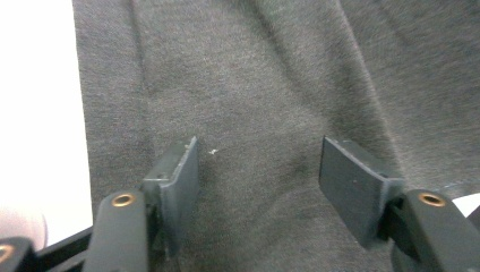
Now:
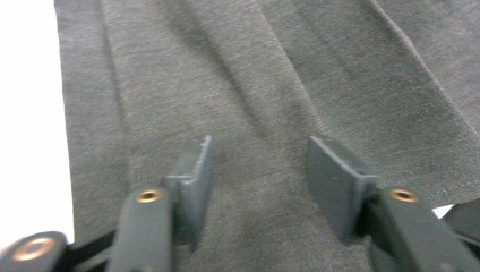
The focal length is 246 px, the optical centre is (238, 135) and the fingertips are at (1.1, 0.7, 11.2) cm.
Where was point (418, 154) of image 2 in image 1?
[471, 133]
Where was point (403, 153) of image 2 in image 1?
[452, 131]
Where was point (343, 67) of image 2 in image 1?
[395, 30]
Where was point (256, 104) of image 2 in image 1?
[300, 67]
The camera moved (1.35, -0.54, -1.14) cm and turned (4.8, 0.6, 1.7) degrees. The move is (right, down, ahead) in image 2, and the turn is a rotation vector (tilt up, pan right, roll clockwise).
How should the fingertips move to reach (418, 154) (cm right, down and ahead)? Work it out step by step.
Match in image 1: (471, 133)
Lens distortion: small
Corrected for the turn = (471, 133) rotated by (-4.8, -0.6, -1.7) degrees = (467, 147)
Disparity in x = 467 - 418 = 49 px
Pixels from centre = 467 - 238 = 229 px
Depth = (focal length * move right - pixels from centre * move ahead) / disparity = (246 * 1.35 - 229 * (-1.14)) / 49 = (332.1 - (-261.06)) / 49 = 593.16 / 49 = 12.1 cm
Right of the camera = (x - centre x) * depth / focal length = (418 - 238) * 12.1 / 246 = 8.9 cm
Down from the camera = (y - centre y) * depth / focal length = (154 - 135) * 12.1 / 246 = 0.9 cm
From the fingertips = (right, down, depth) - fingertips = (8.9, 0.9, 12.1) - (1.1, 0.7, 11.2) = (7.8, 0.2, 0.9) cm
Between the fingers? no
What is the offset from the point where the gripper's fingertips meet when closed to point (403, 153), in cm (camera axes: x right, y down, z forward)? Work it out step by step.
Match in image 1: (452, 131)
Lens distortion: small
Corrected for the turn = (452, 131) rotated by (-4.8, -0.6, -1.7) degrees = (448, 145)
Disparity in x = 448 - 403 = 45 px
Pixels from centre = 448 - 238 = 210 px
Depth = (focal length * move right - pixels from centre * move ahead) / disparity = (246 * 1.35 - 210 * (-1.14)) / 45 = (332.1 - (-239.4)) / 45 = 571.5 / 45 = 12.7 cm
Right of the camera = (x - centre x) * depth / focal length = (403 - 238) * 12.7 / 246 = 8.5 cm
Down from the camera = (y - centre y) * depth / focal length = (153 - 135) * 12.7 / 246 = 0.9 cm
From the fingertips = (right, down, depth) - fingertips = (8.5, 0.9, 12.7) - (1.1, 0.7, 11.2) = (7.4, 0.2, 1.5) cm
Between the fingers? no
